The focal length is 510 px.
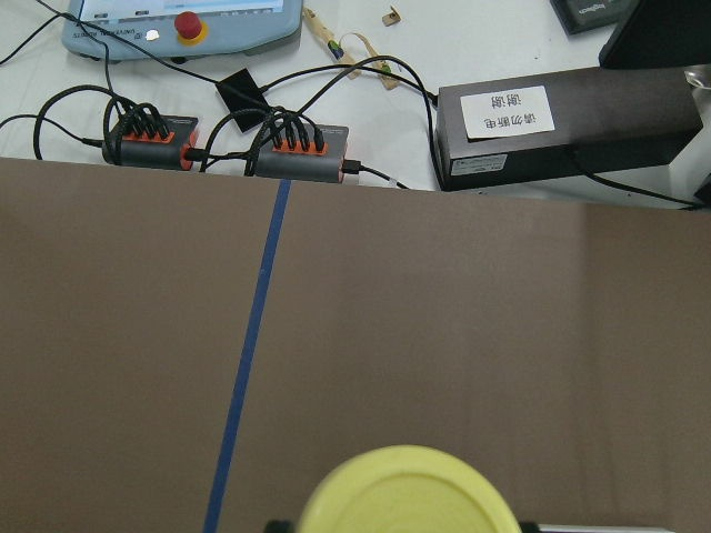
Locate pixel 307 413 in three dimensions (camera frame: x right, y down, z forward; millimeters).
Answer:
(-37, 111, 382)

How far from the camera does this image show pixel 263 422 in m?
0.383

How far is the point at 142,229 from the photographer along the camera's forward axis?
0.444 metres

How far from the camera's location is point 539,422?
0.363m

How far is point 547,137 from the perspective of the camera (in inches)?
18.49

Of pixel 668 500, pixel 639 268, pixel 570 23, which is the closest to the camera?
pixel 668 500

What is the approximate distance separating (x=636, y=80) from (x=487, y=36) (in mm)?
182

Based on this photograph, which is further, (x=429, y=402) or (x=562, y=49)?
(x=562, y=49)

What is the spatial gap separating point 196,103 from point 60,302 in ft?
0.939

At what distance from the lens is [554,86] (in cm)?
48.6

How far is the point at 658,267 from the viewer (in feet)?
1.271

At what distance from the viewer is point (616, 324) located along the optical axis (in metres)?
0.378

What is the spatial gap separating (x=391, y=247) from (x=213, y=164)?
0.261 meters

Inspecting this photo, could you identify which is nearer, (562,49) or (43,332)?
(43,332)

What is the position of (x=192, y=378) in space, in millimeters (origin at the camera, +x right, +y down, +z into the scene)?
(-128, 88, 399)

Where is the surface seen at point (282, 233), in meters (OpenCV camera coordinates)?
(-0.062, -0.026, 0.429)

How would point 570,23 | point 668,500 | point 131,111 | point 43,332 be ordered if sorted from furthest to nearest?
1. point 570,23
2. point 131,111
3. point 43,332
4. point 668,500

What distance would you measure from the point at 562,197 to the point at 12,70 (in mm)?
688

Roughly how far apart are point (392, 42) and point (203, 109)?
0.768 feet

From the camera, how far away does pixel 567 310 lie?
0.385 m

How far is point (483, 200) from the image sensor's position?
16.47 inches

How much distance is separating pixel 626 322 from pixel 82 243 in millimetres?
446

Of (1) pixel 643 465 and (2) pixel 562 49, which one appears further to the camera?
(2) pixel 562 49
